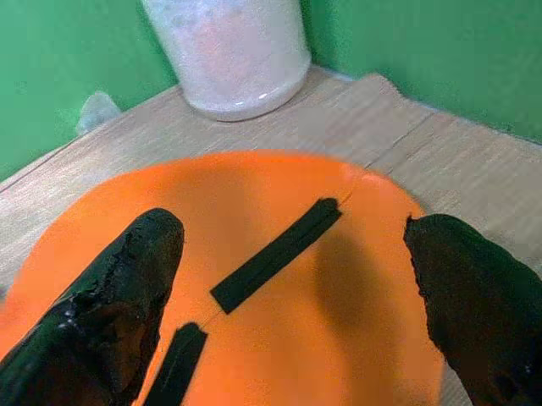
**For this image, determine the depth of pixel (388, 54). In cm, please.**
22 centimetres

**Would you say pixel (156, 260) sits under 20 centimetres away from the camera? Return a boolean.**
True

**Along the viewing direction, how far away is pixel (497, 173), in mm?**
188 millimetres

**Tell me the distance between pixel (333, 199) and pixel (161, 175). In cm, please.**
12 centimetres

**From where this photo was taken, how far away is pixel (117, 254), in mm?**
73 millimetres

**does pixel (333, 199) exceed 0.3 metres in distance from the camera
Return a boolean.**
False

